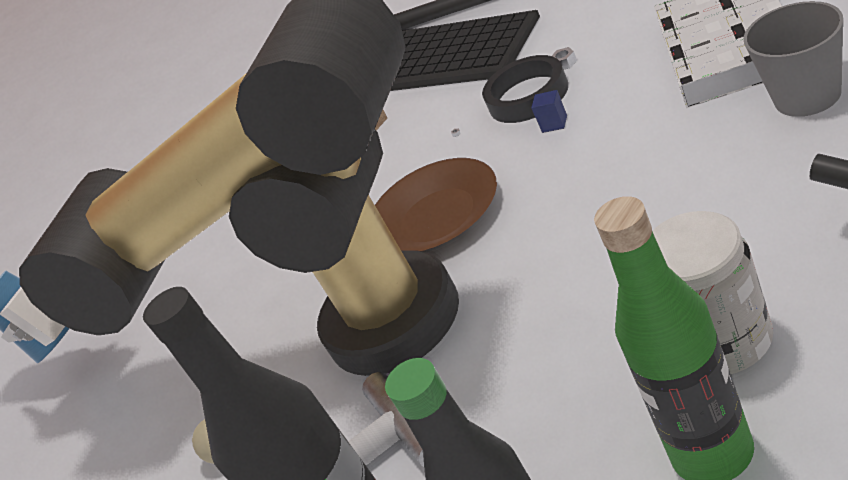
Guess how far the cup seen at (805, 70) is from the lens.
90.2 cm
Estimate how far the bottle seen at (673, 351) lies from the cup seen at (805, 70) in the physical scene.
40.8 cm
For the spot at (415, 25) and the bottle seen at (673, 351), whose distance to the camera is larger?
The spot at (415, 25)
Now find how far the spot at (132, 155) is from the spot at (304, 211).
78.4 cm
Less than 60 cm between the lens and the spot at (751, 181)? True or false?
False
How far is the spot at (304, 211) from where the picture was taken?
80.8 cm
